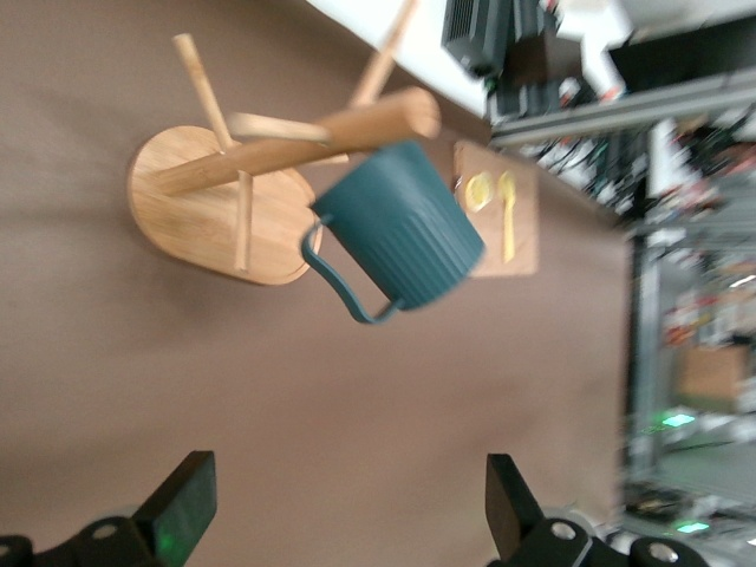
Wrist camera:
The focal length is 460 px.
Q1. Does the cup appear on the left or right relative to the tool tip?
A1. Right

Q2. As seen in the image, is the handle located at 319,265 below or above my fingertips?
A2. Above

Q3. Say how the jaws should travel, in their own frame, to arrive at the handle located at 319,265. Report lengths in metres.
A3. 0.028 m to the left, 0.066 m up, 0.126 m forward

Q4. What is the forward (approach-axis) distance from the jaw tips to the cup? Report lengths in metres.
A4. 0.089 m

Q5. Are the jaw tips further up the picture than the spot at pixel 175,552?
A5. Yes

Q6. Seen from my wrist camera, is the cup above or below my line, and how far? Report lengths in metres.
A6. 0.094 m up

